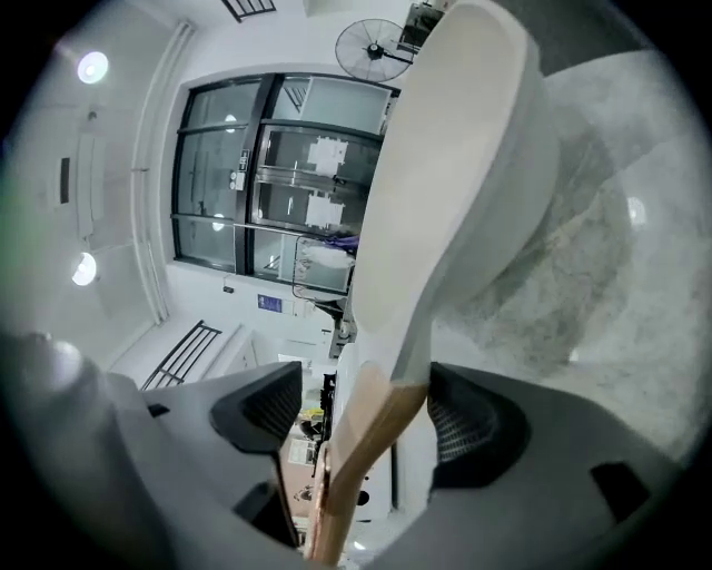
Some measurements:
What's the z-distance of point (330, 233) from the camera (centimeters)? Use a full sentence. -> Relative to the camera, point (330, 233) sits at a depth of 257.2cm.
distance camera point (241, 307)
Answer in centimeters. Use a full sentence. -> Point (241, 307) lies at roughly 274.7cm from the camera.
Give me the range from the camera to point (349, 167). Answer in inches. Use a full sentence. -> The camera sees point (349, 167) at a depth of 84.4in.
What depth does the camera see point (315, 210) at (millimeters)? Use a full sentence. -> In camera coordinates, point (315, 210) has a depth of 2406mm.
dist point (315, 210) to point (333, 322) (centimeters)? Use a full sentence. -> Measured point to point, point (315, 210) and point (333, 322) are 189.1cm apart.
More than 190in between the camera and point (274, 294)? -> No
